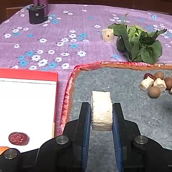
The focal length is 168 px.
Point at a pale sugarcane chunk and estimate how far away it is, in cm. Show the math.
Pixel: (101, 114)
Endpoints: (91, 111), (112, 110)
Apparent span = √((112 - 91)² + (111 - 110)²) = 21 px
Actual span ≈ 1.4 cm
Distance = focal length × actual span / apparent span = 168 × 1.4 / 21 = 11.2 cm
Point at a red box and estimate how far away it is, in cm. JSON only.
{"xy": [4, 71], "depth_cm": 29.4}
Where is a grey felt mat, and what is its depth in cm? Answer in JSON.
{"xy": [170, 130], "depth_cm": 24.4}
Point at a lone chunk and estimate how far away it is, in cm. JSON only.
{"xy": [107, 34], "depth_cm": 47.5}
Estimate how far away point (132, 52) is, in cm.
37.5
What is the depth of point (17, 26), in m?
0.53
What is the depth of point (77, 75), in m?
0.33
